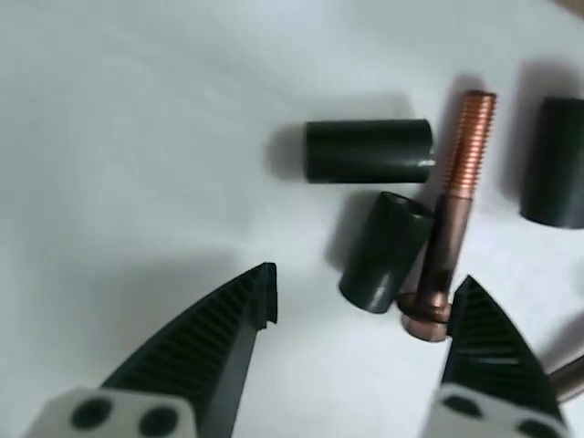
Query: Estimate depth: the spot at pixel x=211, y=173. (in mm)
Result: 123 mm
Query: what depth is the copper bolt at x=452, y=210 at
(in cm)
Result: 11.7 cm
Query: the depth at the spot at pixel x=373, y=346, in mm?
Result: 138 mm
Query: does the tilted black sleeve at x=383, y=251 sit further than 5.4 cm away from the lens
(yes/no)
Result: Yes
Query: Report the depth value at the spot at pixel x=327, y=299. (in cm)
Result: 13.3 cm
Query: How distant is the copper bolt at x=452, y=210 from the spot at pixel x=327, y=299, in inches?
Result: 1.9 in
